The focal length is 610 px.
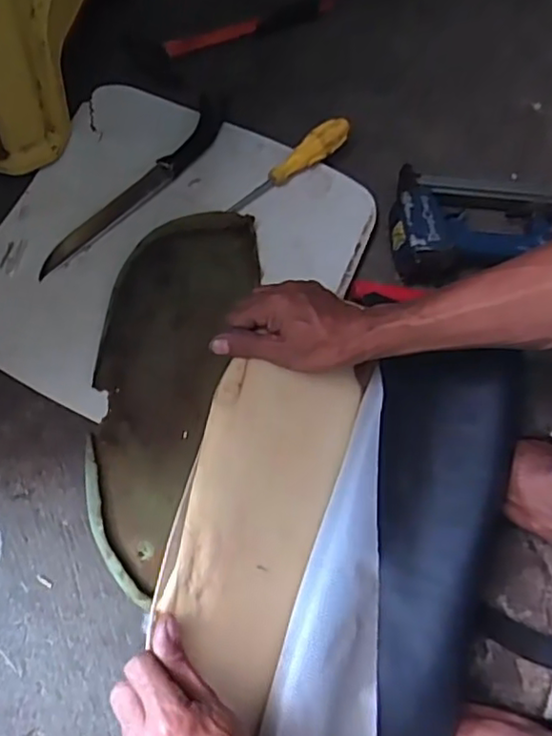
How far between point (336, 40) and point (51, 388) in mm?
589

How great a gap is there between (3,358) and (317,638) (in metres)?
0.37

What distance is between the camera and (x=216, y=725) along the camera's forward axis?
417 mm

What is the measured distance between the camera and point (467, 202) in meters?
0.76

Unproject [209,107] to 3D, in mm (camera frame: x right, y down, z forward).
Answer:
(-89, -310, 702)

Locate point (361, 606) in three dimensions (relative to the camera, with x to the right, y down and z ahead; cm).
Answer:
(5.4, 19.0, 55.0)

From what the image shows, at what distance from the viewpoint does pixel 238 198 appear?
69.4cm

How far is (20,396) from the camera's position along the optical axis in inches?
22.42

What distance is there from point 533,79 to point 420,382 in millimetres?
511

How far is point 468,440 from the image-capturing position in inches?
23.98

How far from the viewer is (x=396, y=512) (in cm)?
57.5

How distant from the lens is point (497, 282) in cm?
50.2

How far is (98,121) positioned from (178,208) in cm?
14.7

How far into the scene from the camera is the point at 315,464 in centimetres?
59.7

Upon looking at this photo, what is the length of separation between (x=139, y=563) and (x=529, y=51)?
830 millimetres

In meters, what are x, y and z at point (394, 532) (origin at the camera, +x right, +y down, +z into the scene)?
(0.082, 0.133, 0.565)

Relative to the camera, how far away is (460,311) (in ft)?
1.68

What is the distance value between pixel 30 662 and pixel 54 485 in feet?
0.49
